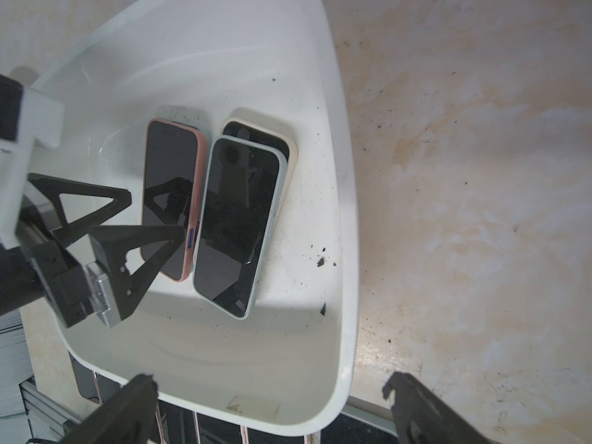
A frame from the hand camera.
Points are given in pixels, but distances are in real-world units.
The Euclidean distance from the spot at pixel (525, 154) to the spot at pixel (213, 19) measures 211 millimetres.
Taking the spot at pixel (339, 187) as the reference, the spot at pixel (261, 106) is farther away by 96 millimetres.
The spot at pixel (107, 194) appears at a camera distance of 218 millimetres.
